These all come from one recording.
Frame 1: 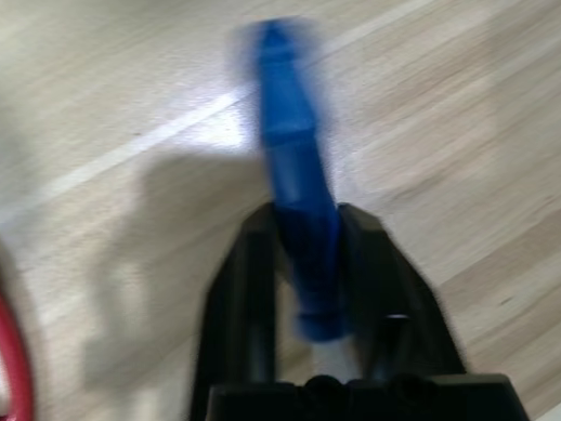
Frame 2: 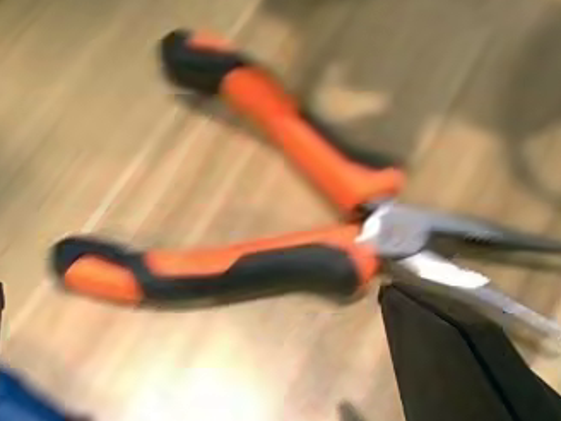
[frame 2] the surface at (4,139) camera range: 241 mm
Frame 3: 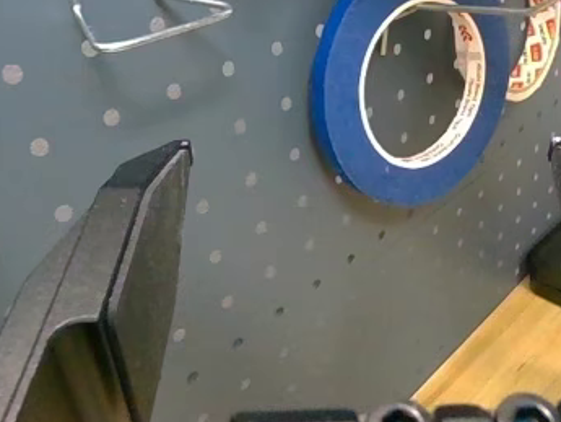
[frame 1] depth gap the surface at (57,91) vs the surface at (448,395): 69 mm
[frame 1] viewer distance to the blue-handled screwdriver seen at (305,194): 118 mm
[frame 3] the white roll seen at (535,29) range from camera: 366 mm
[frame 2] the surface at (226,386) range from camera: 207 mm
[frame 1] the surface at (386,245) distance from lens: 103 mm
